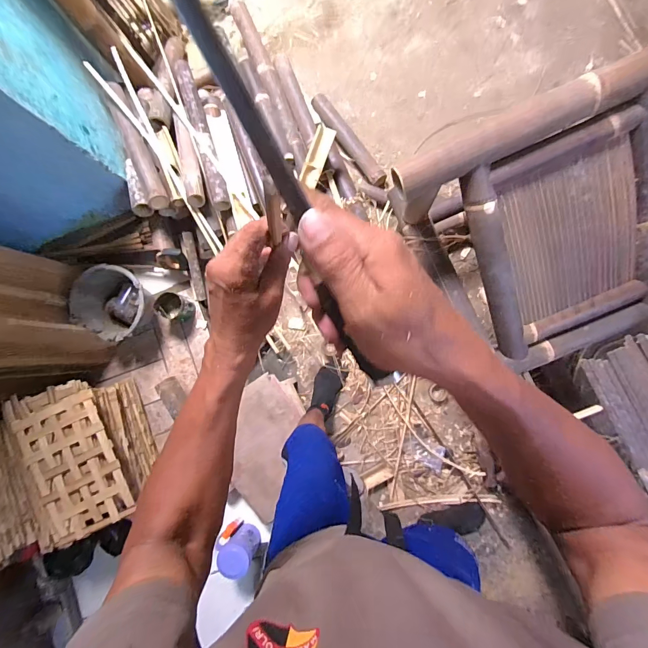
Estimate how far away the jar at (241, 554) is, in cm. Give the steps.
Edges: (237, 520), (237, 580)
True span ≈ 19.7 cm
Apparent span = 580 - 520 = 60 px
Focal length ≈ 350 px
Distance = focal length × true span / apparent span = 350 × 19.7 / 60 = 114.9 cm
